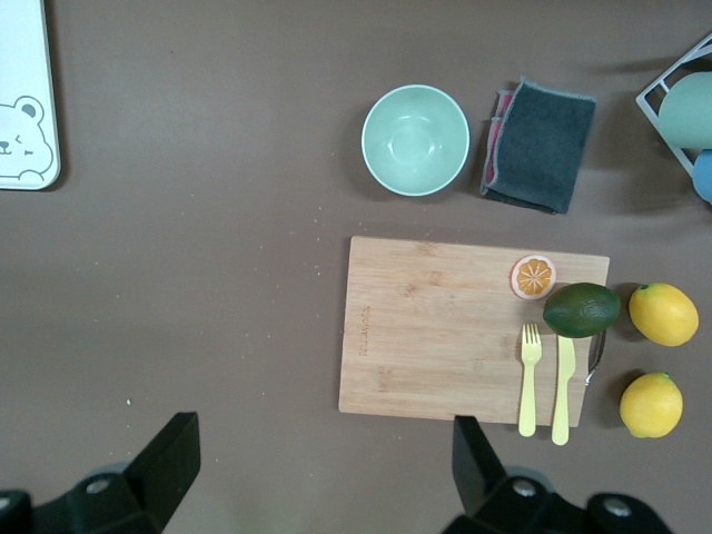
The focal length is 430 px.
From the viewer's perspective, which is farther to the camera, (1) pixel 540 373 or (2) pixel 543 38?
(1) pixel 540 373

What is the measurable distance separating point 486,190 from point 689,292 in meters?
0.310

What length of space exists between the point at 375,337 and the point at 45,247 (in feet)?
1.467

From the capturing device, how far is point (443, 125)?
0.497 metres

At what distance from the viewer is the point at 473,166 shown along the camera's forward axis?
21.10 inches

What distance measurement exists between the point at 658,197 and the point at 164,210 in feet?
2.064

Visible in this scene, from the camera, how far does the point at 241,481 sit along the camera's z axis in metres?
0.617

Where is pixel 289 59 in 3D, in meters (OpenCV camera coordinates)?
(-0.083, -0.252, 0.514)

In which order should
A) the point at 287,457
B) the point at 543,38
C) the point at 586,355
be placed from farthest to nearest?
the point at 287,457 > the point at 586,355 > the point at 543,38

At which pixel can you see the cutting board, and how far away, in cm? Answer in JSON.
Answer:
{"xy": [445, 329], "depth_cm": 55.8}

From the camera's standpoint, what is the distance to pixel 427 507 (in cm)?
62.4

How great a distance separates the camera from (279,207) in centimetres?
54.6

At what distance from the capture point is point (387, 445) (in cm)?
60.5

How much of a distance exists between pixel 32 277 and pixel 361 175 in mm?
453

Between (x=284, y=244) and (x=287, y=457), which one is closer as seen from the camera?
(x=284, y=244)

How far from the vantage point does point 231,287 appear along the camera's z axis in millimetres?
565

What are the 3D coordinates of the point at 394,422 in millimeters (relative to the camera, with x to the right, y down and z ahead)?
(50, 214, 598)

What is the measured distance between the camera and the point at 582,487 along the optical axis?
61.6 cm
